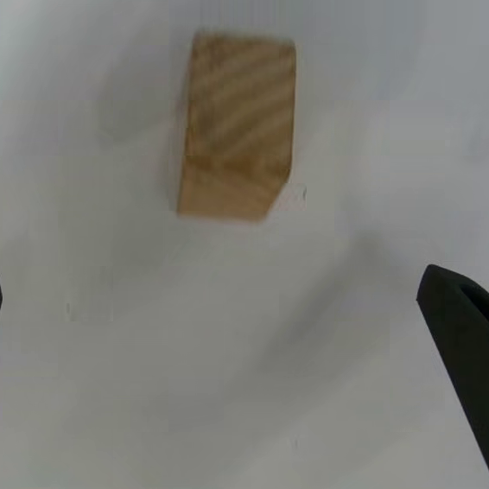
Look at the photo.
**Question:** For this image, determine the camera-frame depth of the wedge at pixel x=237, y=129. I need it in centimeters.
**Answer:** 13.0 centimeters

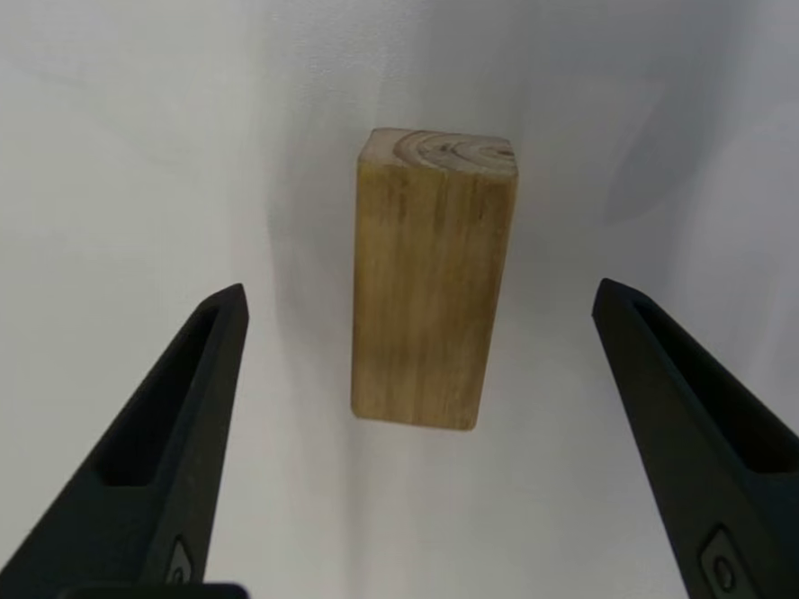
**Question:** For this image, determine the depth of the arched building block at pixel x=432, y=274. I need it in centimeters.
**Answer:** 11.0 centimeters

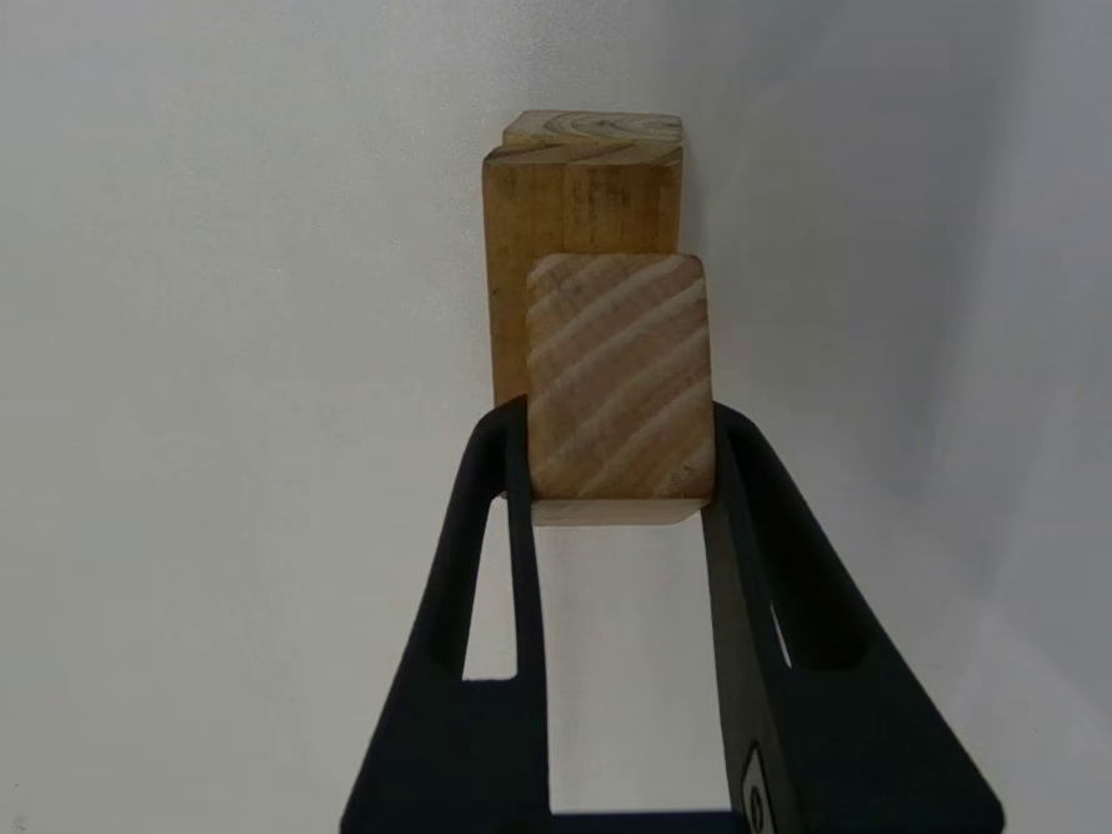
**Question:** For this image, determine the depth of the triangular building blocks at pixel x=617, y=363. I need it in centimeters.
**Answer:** 10.0 centimeters

